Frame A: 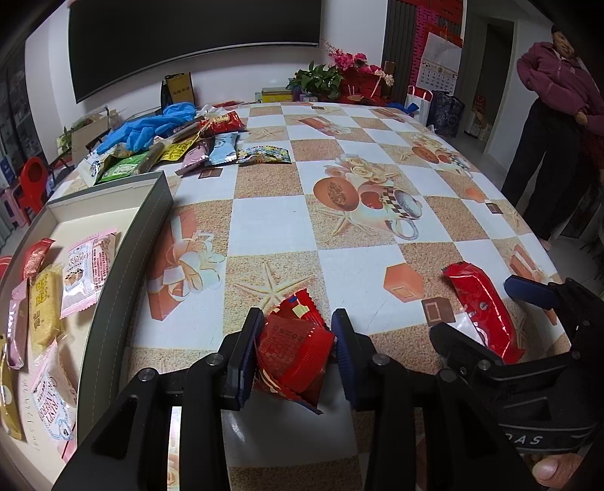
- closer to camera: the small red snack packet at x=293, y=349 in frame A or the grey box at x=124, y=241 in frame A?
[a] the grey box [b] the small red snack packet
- b
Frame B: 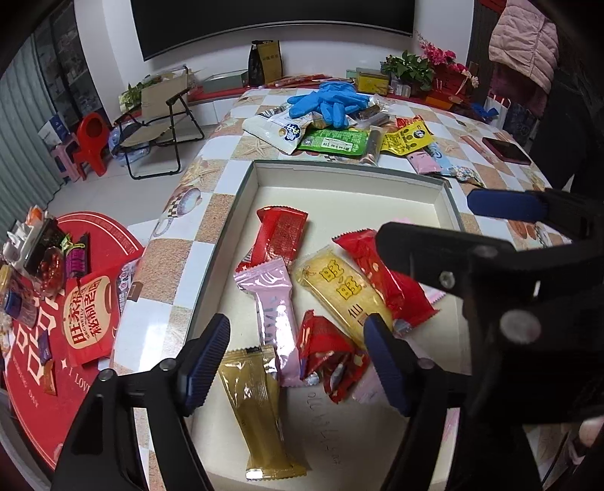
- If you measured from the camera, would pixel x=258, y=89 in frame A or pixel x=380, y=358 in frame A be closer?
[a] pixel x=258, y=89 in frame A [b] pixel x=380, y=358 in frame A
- b
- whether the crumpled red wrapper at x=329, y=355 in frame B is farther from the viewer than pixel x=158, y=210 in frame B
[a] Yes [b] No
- b
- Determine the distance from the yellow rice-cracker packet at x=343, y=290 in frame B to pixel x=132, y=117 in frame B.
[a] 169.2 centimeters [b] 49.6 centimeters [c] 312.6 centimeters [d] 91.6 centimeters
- a
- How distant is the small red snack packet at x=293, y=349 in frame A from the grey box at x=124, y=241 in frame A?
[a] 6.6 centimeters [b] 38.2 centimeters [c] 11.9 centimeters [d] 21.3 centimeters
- c
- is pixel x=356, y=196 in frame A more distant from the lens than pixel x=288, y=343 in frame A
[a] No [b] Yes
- b
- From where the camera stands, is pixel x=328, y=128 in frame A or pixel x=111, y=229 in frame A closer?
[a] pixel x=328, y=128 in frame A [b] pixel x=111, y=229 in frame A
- b
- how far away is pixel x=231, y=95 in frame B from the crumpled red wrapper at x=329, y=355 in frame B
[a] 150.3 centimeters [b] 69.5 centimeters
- a
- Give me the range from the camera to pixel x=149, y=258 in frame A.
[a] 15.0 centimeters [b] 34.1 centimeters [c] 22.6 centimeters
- a
